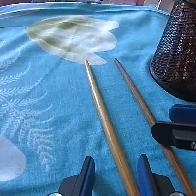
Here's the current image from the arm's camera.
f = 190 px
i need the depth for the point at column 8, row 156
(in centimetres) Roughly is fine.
The depth is 12 centimetres.
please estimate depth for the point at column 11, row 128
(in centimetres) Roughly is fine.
I'd say 14 centimetres.
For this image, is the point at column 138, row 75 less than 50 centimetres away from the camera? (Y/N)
Y
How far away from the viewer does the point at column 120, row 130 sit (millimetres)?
It's 154 millimetres away.
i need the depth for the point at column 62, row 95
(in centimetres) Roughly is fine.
Roughly 17 centimetres.
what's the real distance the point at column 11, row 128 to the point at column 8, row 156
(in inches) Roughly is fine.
I get 1 inch.
